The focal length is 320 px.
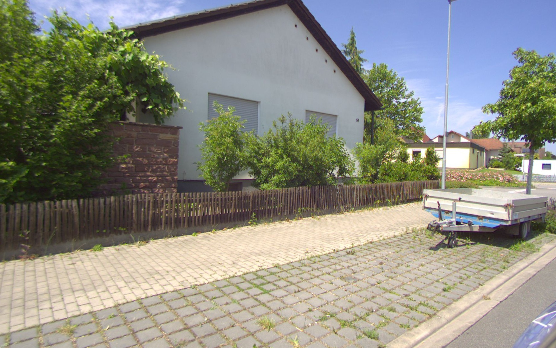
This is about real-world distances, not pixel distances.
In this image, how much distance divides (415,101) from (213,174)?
94.4ft

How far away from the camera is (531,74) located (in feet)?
27.2

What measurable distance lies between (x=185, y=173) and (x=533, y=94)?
29.9 ft

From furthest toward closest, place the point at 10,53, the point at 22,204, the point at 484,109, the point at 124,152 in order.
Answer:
the point at 484,109 → the point at 124,152 → the point at 10,53 → the point at 22,204

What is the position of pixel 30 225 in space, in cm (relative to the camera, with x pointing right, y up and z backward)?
(-346, -69, -459)

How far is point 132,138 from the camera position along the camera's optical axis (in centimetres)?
702

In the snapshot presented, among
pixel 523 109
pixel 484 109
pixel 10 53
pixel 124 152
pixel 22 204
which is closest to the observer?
pixel 22 204

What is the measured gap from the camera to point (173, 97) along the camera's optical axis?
7972mm

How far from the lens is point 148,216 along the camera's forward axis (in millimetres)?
6346

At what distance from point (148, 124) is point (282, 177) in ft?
10.7

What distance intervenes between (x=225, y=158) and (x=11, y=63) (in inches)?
160

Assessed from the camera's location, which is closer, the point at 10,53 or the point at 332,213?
the point at 10,53

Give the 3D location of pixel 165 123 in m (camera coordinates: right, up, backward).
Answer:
(-2.99, 1.30, -8.56)

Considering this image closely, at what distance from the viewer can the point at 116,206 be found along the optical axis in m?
5.17

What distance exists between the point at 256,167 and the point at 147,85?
3200mm

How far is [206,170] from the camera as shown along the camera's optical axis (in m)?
8.03

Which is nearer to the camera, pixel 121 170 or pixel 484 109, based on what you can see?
pixel 121 170

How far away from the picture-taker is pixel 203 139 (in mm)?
9248

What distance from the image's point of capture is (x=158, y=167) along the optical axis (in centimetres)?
743

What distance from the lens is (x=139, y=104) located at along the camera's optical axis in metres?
8.13

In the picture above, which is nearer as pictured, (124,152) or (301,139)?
(124,152)

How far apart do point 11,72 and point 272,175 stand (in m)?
5.36

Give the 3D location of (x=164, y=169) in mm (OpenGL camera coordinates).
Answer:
(-2638, 97, -7515)
